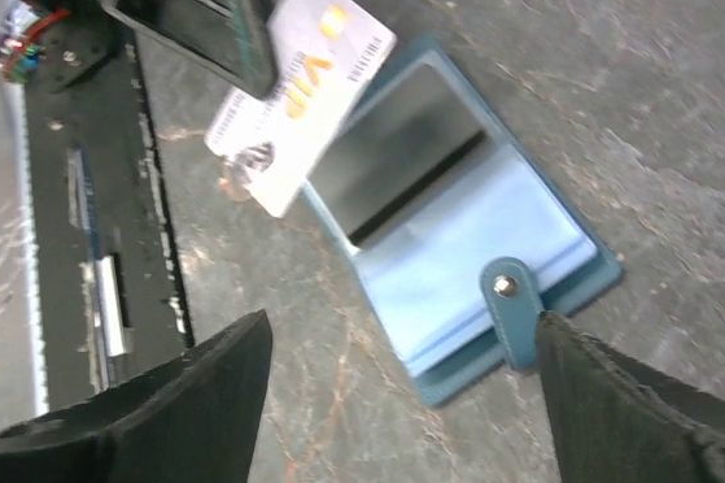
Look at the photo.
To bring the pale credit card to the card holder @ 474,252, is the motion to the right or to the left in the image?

right

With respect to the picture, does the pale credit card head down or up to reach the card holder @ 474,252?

down

